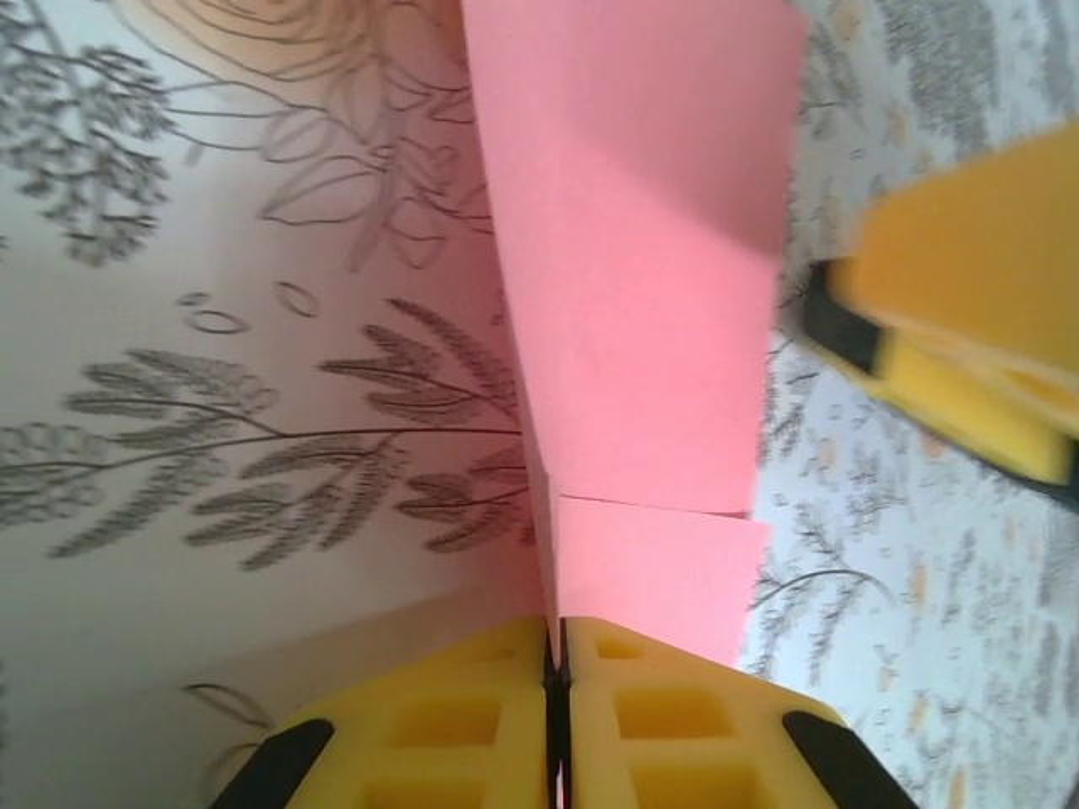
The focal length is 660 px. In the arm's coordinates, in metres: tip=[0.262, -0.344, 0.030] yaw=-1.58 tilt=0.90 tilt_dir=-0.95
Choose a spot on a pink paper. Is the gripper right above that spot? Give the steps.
Pink paper: at (665, 573)
Where the gripper would land: (493, 625)
Offset right in the picture ≈ 0.044 m
Offset up in the picture ≈ 0.000 m
Picture right, in the arm's axes = (cos(yaw), sin(yaw)) = (cos(-1.58), sin(-1.58)) = (-0.009, -1.000)
Picture up, in the arm's axes = (-sin(yaw), cos(yaw)) = (1.000, -0.009)
Move = offset right × picture right + offset up × picture up = 0.044 × (-0.009, -1.000) + 0.000 × (1.000, -0.009) = (0.000, -0.044) m
Goal = tip + move = (0.262, -0.344) + (0.000, -0.044) = (0.262, -0.388) m
Length of the move = √(0.000² + (-0.044)²) = 0.044 m
Lined up (within 0.02 m)? 0.044 ≥ 0.02, so no
